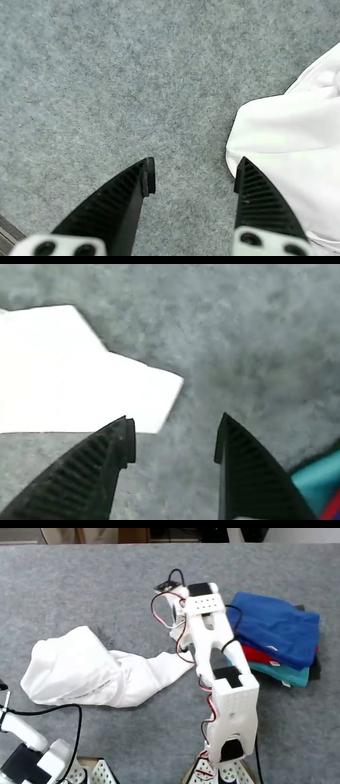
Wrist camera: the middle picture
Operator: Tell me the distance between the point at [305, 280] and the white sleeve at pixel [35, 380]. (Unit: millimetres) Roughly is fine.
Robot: I get 123 mm.
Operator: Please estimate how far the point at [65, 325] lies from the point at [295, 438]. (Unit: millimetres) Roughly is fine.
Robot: I get 120 mm.
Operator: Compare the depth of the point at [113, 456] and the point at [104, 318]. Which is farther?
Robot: The point at [104, 318] is the more distant one.
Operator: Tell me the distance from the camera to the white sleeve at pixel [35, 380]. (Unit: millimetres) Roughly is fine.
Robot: It's 155 mm away.
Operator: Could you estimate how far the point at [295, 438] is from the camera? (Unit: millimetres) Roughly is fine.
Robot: Its depth is about 167 mm.
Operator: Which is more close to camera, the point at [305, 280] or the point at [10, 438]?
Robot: The point at [305, 280].
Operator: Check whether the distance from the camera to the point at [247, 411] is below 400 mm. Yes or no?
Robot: Yes
